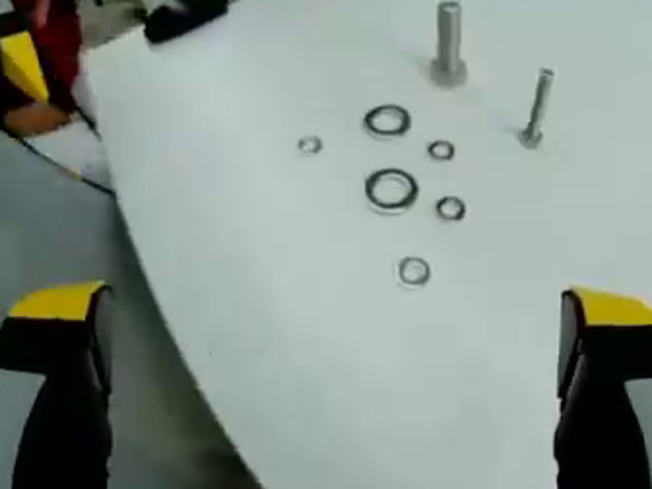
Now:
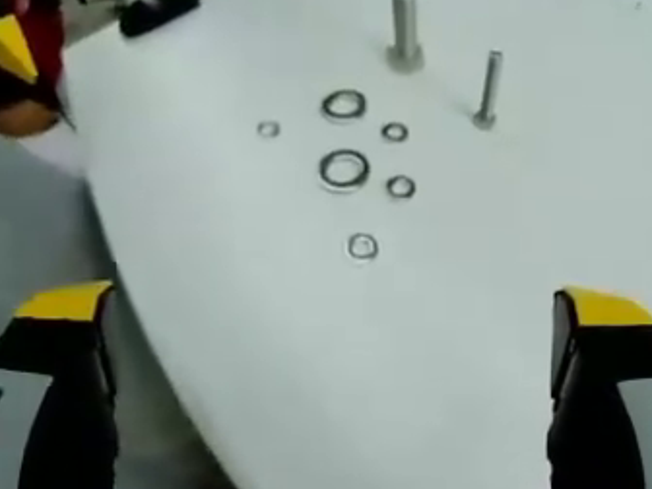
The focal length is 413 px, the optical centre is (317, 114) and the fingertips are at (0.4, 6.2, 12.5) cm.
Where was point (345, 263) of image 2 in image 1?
[394, 288]
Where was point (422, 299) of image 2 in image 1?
[474, 321]
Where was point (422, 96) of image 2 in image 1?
[466, 112]
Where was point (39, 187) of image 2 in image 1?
[64, 198]
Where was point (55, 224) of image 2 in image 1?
[81, 236]
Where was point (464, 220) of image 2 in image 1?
[515, 240]
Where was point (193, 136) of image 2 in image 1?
[228, 149]
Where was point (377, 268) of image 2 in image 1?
[427, 294]
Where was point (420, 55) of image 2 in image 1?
[463, 70]
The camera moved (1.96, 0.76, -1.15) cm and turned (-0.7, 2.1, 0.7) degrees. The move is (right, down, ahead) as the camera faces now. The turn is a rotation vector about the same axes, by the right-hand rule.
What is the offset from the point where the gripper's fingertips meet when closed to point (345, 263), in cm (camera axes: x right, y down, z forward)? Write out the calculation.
Match in image 1: (394, 288)
Lens distortion: too large to triangulate
Depth by eye ≈ 21.3 cm
Right of the camera ≈ 1.5 cm
Down from the camera ≈ 8.1 cm
Offset = (right, down, depth) - fingertips = (1.5, 8.1, 21.3) - (0.4, 6.2, 12.5) = (1.1, 1.9, 8.8) cm
Is that point where the fingertips would close? no
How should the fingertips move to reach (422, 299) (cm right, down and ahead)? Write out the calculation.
Match in image 1: (474, 321)
Lens distortion: too large to triangulate
Depth by eye ≈ 19.0 cm
Right of the camera ≈ 5.3 cm
Down from the camera ≈ 9.4 cm
Offset = (right, down, depth) - fingertips = (5.3, 9.4, 19.0) - (0.4, 6.2, 12.5) = (4.9, 3.2, 6.5) cm
Is that point where the fingertips would close? no
